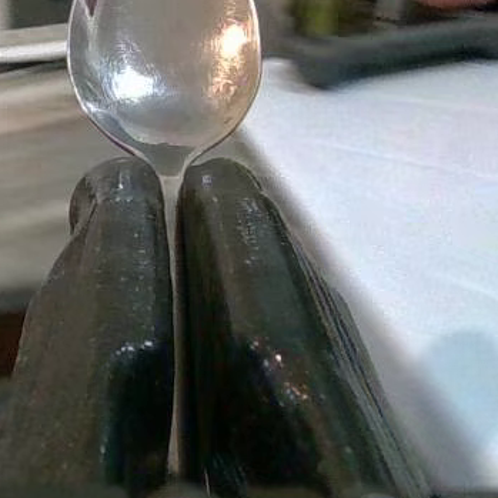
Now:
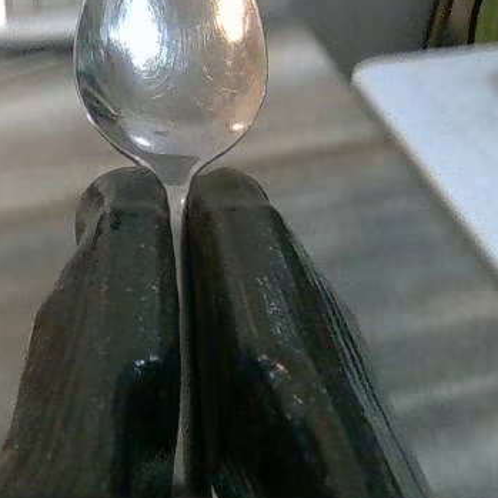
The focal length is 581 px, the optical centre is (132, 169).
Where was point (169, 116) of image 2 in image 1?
moved
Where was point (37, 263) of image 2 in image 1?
[30, 141]
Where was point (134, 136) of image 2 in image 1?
moved
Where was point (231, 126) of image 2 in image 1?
moved
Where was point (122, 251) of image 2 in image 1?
on the gripper
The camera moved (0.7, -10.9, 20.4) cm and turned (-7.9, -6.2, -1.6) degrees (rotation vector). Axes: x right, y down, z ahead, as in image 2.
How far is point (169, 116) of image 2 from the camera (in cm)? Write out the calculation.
Match in image 1: it moved, so can't triangulate
Depth by eye ≈ 11.7 cm
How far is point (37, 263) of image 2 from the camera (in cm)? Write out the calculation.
Match in image 1: (30, 141)
Lens distortion: small
With the camera's turn undone = (30, 141) rotated by (7.9, 6.2, 1.6) degrees = (95, 58)
Disparity in y = 58 - 263 = -205 px
Pixels from centre = 58 - 169 = -111 px
Depth = (focal length × move down - pixels from centre × move ahead) / disparity = (581 × (-10.9) - (-111) × 20.4) / (-205) = (-6332.9 - (-2264.4)) / (-205) = -4068.5 / (-205) = 19.8 cm
